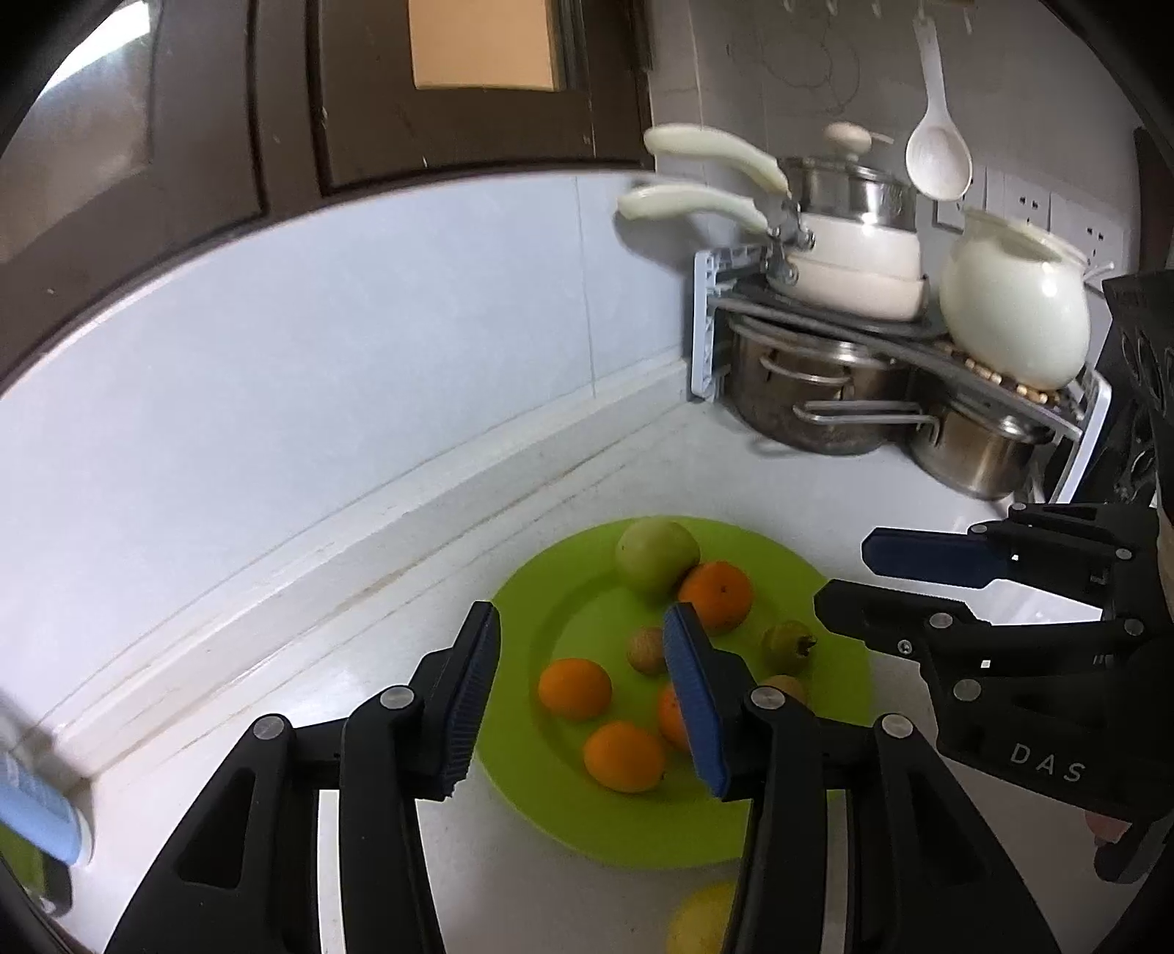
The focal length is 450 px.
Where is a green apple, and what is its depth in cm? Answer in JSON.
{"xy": [658, 551], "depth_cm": 24.9}
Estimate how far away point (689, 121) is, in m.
0.349
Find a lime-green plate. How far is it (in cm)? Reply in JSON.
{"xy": [564, 604], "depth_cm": 26.9}
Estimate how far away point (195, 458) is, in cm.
18.8
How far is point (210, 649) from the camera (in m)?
0.214
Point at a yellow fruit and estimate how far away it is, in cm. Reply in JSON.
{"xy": [572, 687], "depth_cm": 20.3}
